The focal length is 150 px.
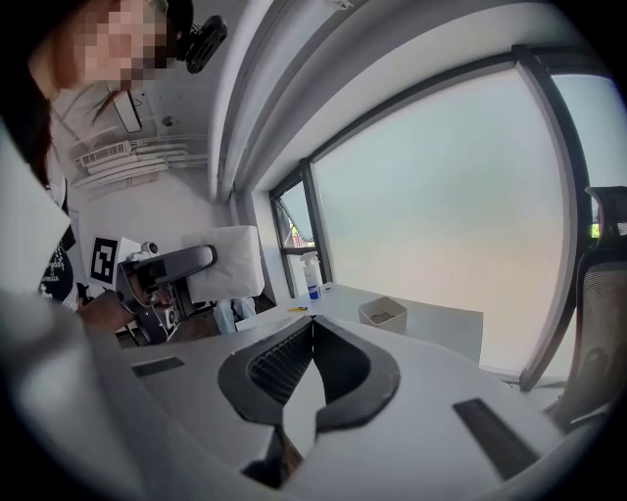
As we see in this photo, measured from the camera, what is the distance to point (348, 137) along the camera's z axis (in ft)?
2.820

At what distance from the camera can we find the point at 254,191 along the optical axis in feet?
5.755

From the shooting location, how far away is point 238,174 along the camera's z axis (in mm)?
1762

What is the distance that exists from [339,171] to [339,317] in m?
0.996

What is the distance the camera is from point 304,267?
696 millimetres

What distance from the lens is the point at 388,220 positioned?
0.843 m

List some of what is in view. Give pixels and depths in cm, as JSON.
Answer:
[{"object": "container", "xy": [382, 313], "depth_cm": 46.6}, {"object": "packet", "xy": [225, 262], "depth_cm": 16.8}]

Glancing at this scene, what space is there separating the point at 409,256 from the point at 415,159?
0.538 meters

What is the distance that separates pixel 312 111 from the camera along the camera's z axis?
650mm

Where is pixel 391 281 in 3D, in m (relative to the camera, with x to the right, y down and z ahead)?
(0.519, 0.229, 0.910)

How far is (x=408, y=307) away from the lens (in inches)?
18.52

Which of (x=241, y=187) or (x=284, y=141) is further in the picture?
(x=241, y=187)

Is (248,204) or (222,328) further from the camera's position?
(248,204)

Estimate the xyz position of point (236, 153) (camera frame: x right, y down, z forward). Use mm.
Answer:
(-678, -831, 1093)

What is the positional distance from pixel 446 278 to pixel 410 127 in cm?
82.3

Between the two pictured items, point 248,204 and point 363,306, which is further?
point 248,204

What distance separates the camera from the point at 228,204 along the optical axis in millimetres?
2384

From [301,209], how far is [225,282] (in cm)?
158.4
